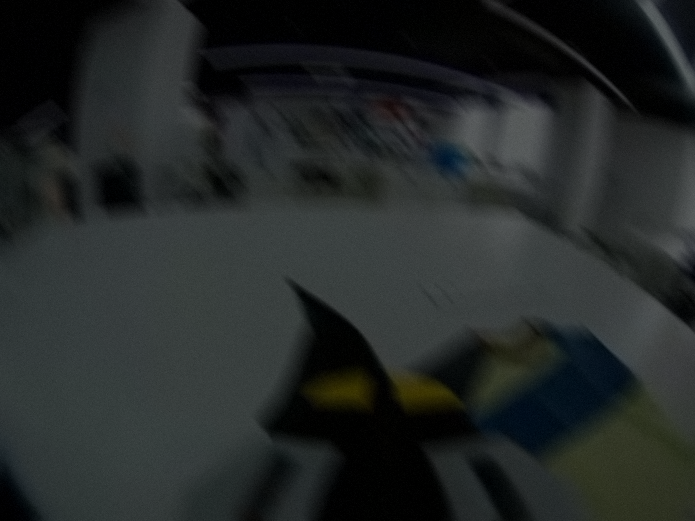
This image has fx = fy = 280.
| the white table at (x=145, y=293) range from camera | 16.0 in |
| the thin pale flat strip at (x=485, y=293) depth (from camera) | 18.4 in |
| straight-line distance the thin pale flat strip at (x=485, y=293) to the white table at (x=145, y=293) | 24.9 in |
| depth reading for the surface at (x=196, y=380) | 10.5 in |
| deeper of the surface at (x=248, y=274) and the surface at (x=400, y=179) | the surface at (x=400, y=179) |
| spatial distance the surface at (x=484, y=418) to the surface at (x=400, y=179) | 87.9 in |
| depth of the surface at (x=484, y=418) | 9.0 in |
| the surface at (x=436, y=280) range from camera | 20.1 in |
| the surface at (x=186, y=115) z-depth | 89.0 in |
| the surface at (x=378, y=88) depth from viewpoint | 215.1 in |
